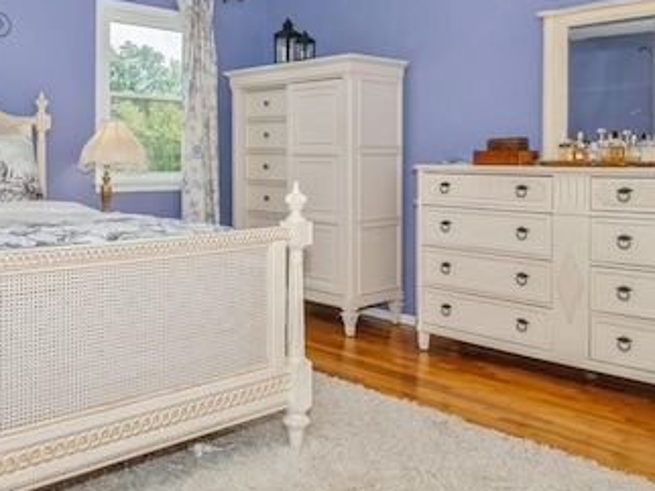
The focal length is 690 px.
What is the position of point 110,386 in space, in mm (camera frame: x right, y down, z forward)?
(-642, 414, 2018)

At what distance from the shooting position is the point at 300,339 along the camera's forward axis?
2.58m

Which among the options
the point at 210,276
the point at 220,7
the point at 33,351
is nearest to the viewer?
the point at 33,351

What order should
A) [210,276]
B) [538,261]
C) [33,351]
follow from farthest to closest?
1. [538,261]
2. [210,276]
3. [33,351]

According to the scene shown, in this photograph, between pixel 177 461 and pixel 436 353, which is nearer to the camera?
pixel 177 461

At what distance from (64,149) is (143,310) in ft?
7.93

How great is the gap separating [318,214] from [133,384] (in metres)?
2.43

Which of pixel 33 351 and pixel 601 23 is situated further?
pixel 601 23

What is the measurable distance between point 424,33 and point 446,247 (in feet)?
4.73

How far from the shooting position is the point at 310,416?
2829 mm

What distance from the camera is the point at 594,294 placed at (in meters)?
3.43

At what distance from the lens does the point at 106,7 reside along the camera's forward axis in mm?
4238

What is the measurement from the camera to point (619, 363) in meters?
3.37

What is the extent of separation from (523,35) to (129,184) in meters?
2.56

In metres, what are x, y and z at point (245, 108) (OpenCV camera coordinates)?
(-0.59, -0.97, 4.85)

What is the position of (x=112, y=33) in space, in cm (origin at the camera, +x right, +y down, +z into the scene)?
(-142, -140, 433)

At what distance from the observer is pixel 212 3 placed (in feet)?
15.7

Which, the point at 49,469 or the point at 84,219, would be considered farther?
the point at 84,219

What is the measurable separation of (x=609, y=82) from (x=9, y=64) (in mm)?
3256

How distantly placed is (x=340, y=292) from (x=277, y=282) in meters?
1.80

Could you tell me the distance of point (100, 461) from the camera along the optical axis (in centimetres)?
200

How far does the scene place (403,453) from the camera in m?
2.56

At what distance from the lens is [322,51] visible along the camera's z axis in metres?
4.97
